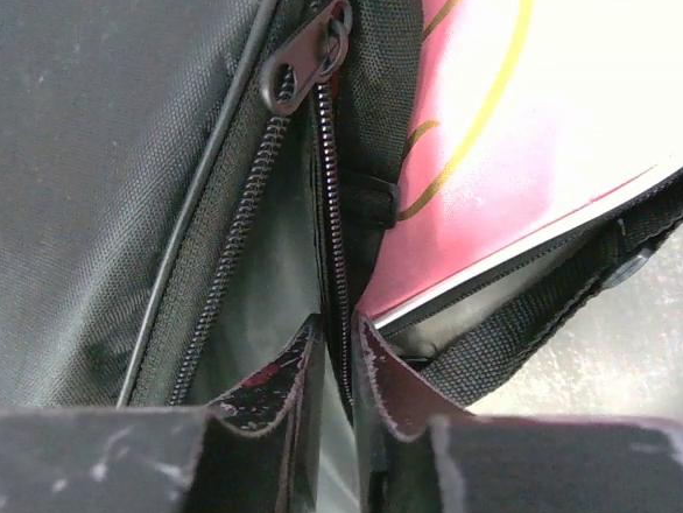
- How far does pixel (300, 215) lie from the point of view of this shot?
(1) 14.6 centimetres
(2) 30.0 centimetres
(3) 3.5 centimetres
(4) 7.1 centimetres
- (1) 14.6 centimetres
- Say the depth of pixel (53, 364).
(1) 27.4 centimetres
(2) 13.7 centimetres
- (2) 13.7 centimetres
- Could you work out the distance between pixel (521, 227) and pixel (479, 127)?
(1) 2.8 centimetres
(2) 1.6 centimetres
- (1) 2.8 centimetres
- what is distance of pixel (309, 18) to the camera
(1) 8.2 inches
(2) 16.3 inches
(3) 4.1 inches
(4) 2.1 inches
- (3) 4.1 inches
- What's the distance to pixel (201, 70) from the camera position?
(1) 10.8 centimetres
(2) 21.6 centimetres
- (1) 10.8 centimetres
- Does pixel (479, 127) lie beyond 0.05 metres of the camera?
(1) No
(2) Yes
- (2) Yes
